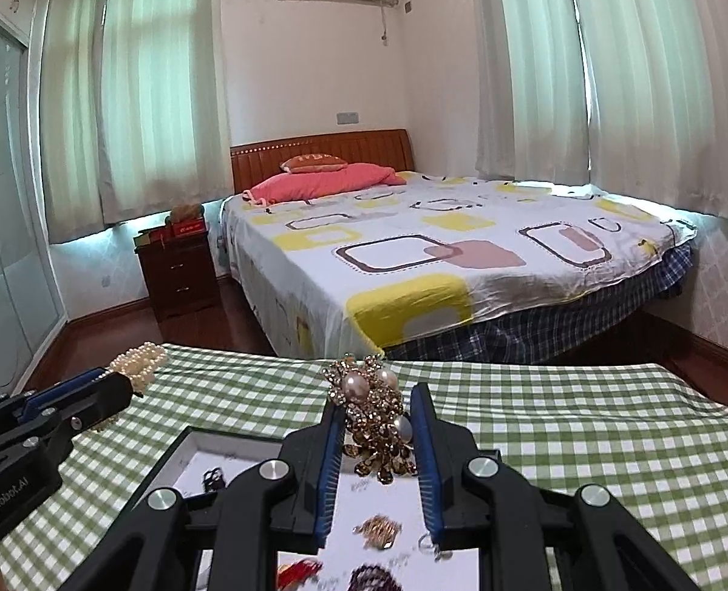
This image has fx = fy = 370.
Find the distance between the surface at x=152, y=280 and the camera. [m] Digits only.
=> 1.96
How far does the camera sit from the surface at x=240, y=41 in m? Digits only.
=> 2.08
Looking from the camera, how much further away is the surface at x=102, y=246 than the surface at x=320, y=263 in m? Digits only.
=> 1.30
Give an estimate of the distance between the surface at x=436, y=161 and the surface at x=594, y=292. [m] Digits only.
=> 2.07
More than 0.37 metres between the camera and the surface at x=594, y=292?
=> Yes
